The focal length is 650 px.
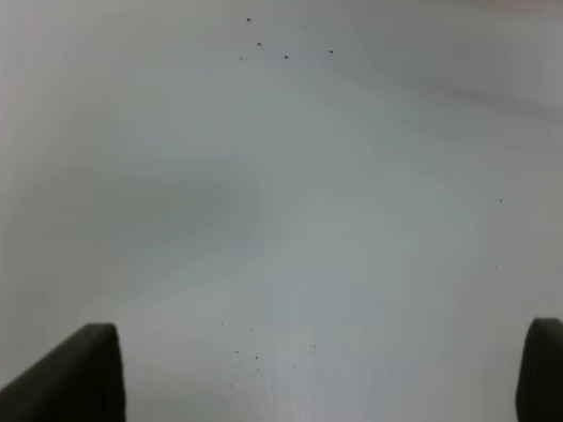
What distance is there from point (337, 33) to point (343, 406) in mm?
287

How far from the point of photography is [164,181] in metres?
0.439

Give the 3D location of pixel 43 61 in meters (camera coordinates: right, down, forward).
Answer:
(-0.178, -0.112, 0.495)

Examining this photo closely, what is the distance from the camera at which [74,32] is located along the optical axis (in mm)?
511

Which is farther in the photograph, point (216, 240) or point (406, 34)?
point (406, 34)

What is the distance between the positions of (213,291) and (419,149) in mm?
173

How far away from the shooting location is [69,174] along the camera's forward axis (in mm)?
443

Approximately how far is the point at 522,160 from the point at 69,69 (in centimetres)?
33.5

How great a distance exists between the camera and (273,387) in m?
0.367

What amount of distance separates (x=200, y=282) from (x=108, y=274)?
0.057 meters

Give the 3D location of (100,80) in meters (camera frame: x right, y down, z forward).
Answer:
(-0.134, -0.096, 0.485)

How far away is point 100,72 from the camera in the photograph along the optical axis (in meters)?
0.490

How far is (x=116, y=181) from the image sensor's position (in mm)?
439

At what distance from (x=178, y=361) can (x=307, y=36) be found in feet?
0.882

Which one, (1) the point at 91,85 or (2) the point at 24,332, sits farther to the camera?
(1) the point at 91,85

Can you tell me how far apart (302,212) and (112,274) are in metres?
0.125

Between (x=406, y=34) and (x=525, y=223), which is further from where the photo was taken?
(x=406, y=34)

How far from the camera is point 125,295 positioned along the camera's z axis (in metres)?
0.397

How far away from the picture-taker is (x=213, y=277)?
0.402 m

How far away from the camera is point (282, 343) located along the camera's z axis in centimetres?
38.0

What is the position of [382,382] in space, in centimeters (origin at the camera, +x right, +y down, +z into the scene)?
(5.7, 9.7, 36.7)
